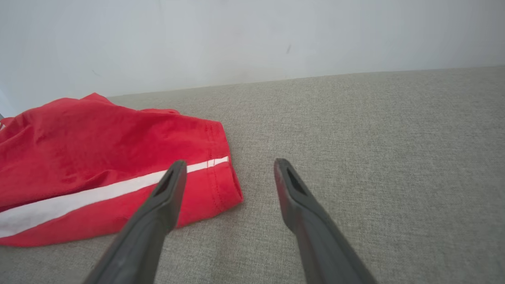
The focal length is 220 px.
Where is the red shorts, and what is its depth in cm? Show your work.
Position in the image: (85, 148)
Edge pixels: (81, 98), (100, 235)
Span in pixels = √((100 − 81)² + (235 − 98)²) = 138 px
Real span ≈ 12.0 cm
Depth = focal length × real span ÷ span in pixels = 220 × 12.0 ÷ 138 = 19.1 cm
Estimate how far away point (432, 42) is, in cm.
36.7
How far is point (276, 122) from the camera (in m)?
0.23
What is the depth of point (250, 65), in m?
0.49
